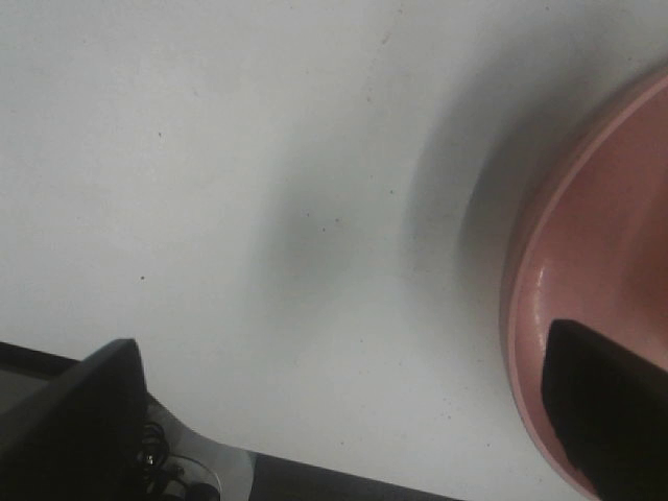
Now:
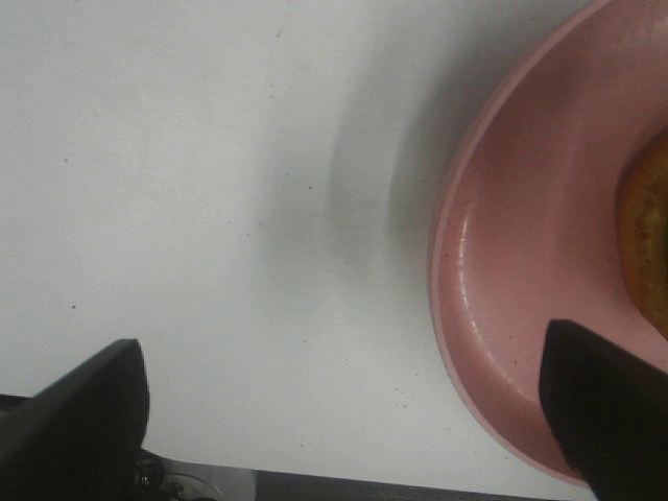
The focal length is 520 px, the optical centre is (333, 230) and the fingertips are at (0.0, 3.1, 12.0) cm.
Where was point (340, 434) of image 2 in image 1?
[379, 437]
